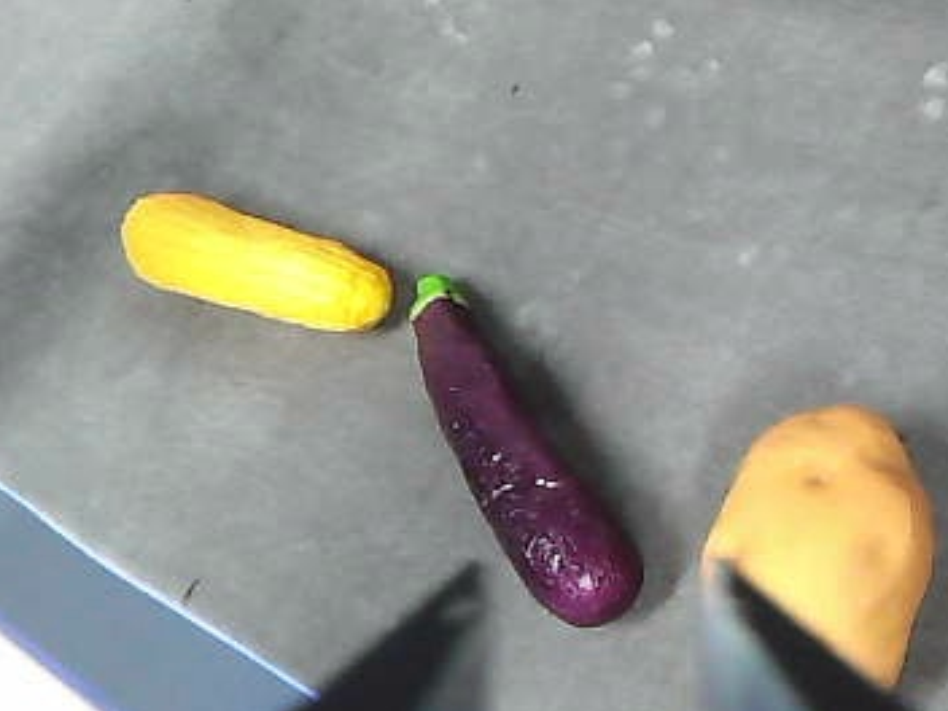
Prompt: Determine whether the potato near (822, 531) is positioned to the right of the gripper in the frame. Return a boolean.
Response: True

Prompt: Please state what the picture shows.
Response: The picture shows a yellow elongated item, a purple eggplant and a potato-like item lying on a grey surface, with two dark pointed gripper tips in the foreground.

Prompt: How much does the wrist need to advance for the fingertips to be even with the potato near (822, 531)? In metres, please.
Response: 0.184 m.

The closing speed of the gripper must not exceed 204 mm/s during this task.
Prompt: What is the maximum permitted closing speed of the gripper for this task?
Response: The maximum permitted closing speed is 204 mm/s.

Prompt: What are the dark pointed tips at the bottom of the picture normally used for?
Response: They are normally used for grasping and holding objects.

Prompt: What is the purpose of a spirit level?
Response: A spirit level is used to check whether a surface is horizontal or vertical.

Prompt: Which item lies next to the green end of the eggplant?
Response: The yellow elongated item

